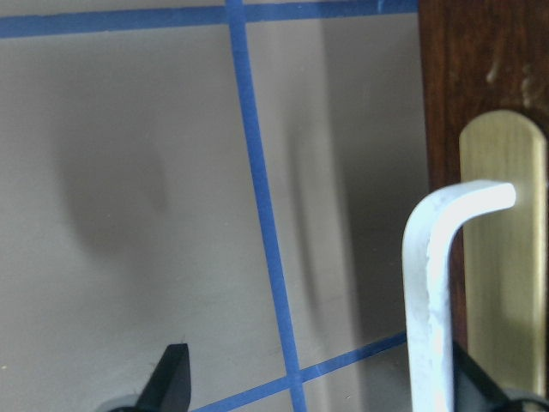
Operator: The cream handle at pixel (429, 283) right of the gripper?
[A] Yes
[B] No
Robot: A
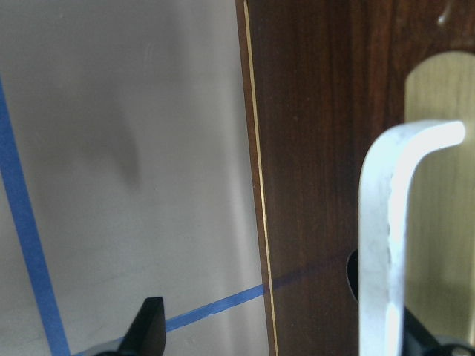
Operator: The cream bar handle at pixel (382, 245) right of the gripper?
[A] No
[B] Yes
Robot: B
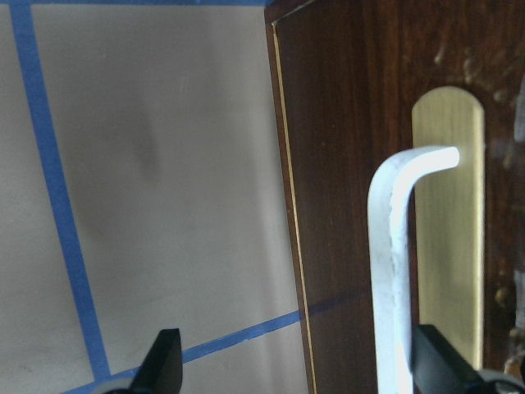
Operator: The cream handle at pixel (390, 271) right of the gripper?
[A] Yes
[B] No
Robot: A
